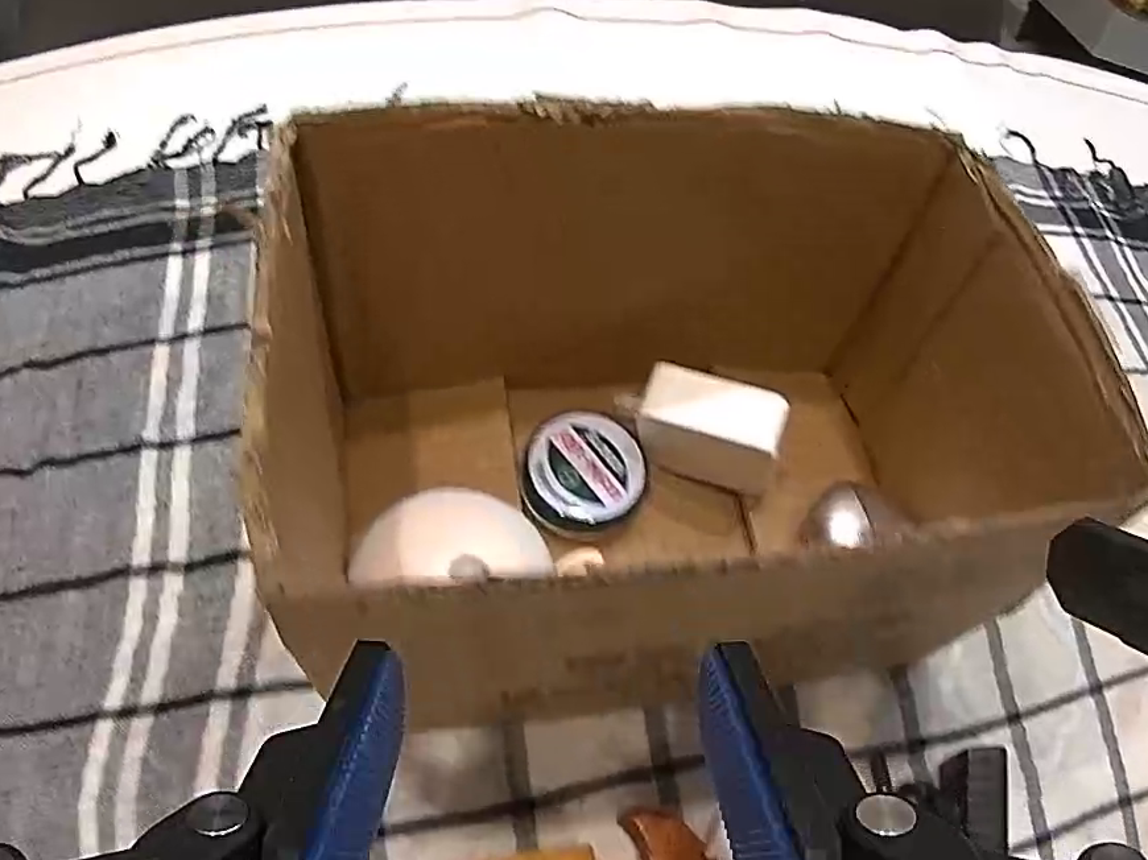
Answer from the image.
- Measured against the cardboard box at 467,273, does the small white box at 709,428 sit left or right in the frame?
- right
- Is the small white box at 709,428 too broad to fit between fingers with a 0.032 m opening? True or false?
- true
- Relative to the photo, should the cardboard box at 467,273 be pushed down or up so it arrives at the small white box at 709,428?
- down
